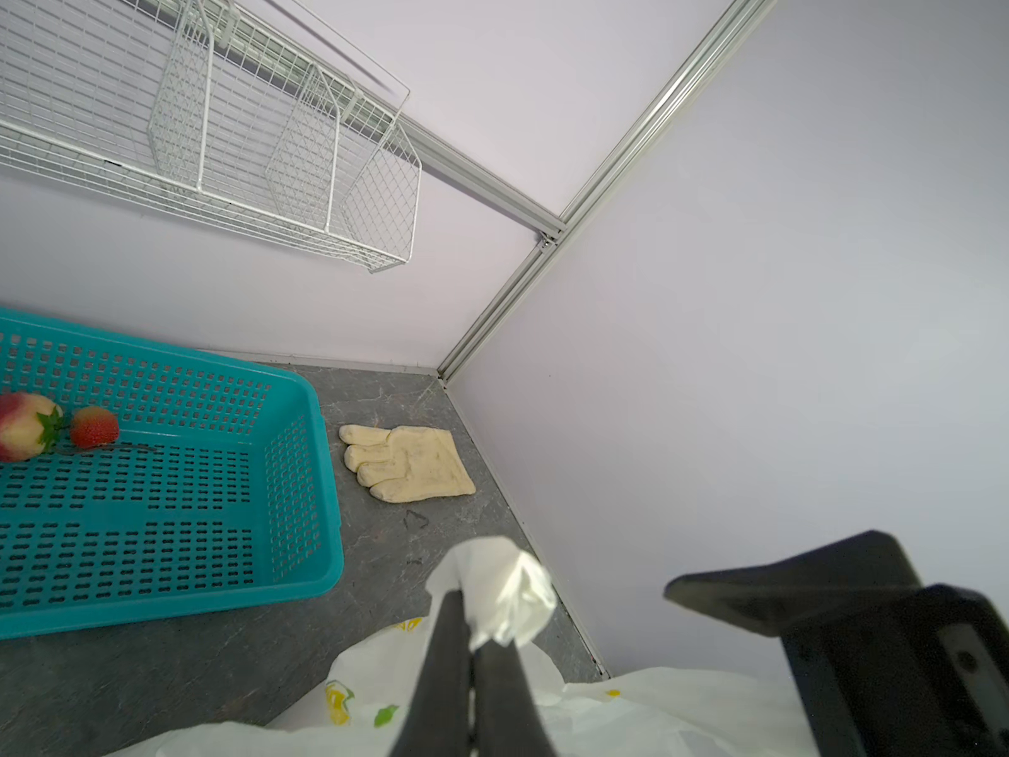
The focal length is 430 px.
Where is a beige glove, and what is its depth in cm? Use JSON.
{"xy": [406, 461], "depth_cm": 71.9}
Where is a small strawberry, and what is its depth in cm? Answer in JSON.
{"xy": [95, 424], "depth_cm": 43.2}
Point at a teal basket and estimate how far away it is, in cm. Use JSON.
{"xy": [192, 518], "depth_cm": 46.0}
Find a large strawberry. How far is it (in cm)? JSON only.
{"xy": [7, 429], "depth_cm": 37.0}
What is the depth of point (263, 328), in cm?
66.9
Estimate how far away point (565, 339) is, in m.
0.853
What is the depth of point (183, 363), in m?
0.466
